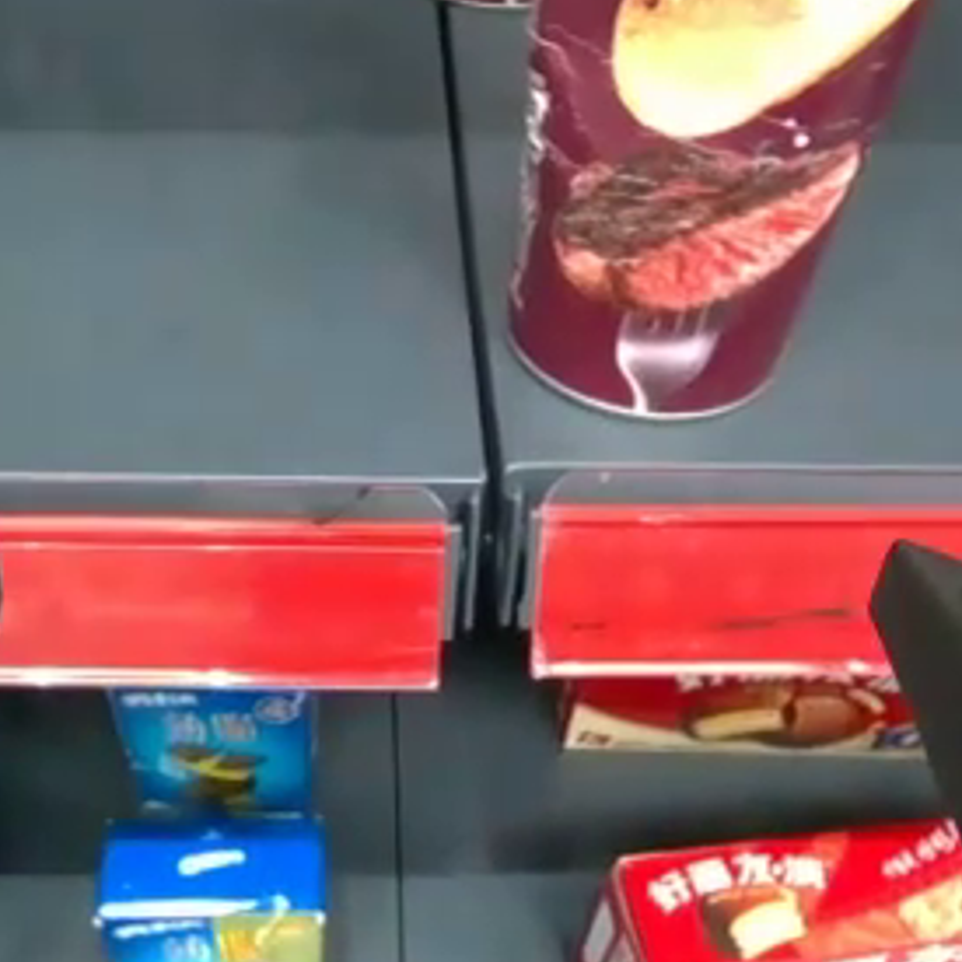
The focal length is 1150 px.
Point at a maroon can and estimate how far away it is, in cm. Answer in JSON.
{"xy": [711, 82], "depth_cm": 19.3}
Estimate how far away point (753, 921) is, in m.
0.474
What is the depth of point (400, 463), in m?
0.246
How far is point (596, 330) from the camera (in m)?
0.238
